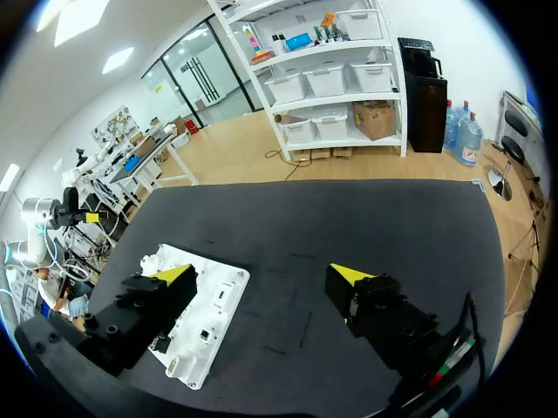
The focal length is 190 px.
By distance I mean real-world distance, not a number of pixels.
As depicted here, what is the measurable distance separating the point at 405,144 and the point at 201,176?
7.305 ft

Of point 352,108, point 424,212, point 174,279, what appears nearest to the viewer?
point 174,279

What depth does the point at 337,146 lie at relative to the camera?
1.50 metres

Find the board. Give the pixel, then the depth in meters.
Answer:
(214, 305), 0.257 meters

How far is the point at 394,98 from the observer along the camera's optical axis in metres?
0.88

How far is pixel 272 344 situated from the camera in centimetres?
20.7

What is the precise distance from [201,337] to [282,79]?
1.50 meters

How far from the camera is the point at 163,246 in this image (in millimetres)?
436

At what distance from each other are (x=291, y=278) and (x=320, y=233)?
0.09m

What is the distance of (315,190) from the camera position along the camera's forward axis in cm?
37.5

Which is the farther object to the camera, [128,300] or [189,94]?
[189,94]

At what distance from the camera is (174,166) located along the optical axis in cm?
286.0

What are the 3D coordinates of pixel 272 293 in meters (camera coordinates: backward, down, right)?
(-0.264, 0.139, 0.005)

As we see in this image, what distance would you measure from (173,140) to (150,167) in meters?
1.29

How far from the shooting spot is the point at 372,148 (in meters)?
1.39

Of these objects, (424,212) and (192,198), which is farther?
(192,198)

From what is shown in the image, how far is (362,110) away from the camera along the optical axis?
1.14m

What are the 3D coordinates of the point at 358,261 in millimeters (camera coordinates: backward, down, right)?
(-243, 86, 133)
